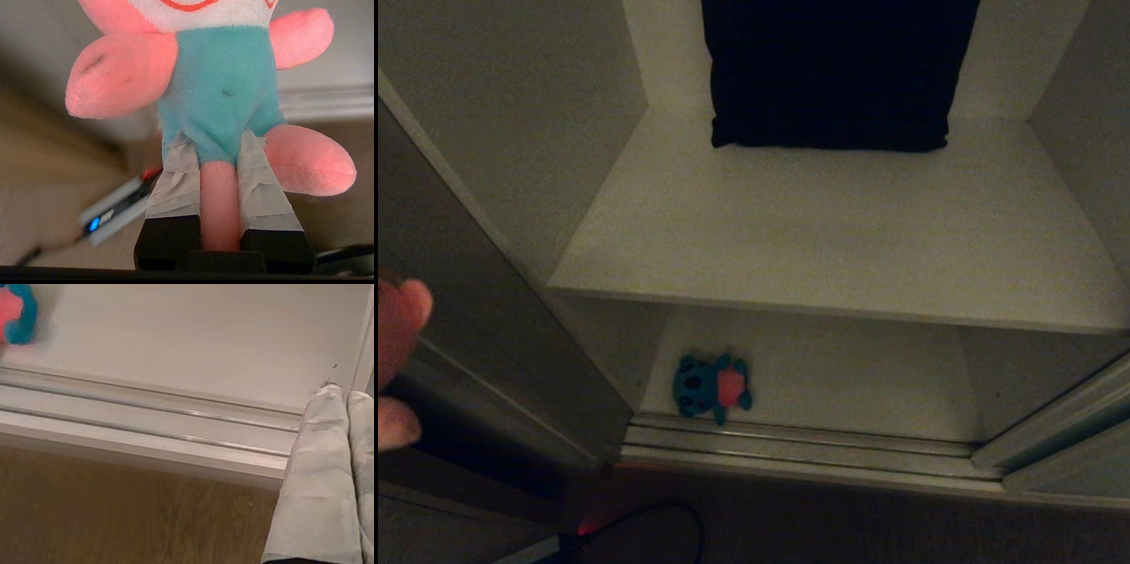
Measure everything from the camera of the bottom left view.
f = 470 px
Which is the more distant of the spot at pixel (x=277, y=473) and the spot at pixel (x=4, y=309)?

the spot at pixel (x=4, y=309)

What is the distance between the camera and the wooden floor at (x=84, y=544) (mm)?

759 millimeters

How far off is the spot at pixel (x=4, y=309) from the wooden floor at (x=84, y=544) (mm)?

372 millimeters

